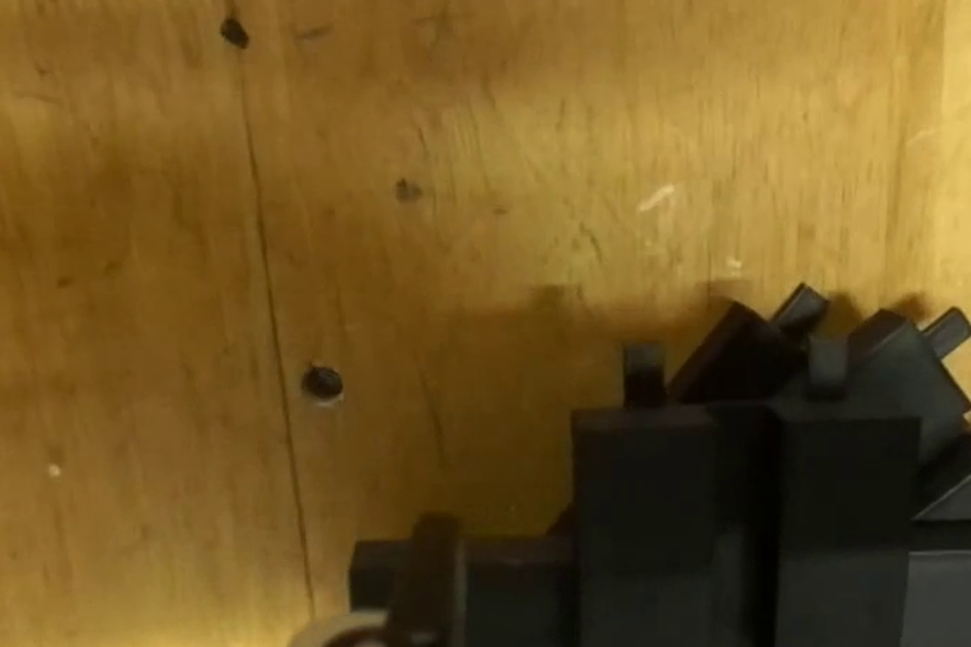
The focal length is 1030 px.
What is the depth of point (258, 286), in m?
0.230
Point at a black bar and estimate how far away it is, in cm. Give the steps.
Location: (648, 455)
Edges: (579, 595), (712, 595)
Apparent span = 712 − 579 = 133 px
Physical span ≈ 2.5 cm
Depth = focal length × physical span / apparent span = 1030 × 2.5 / 133 = 19.4 cm
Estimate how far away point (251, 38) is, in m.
0.216
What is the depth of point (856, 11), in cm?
22.5
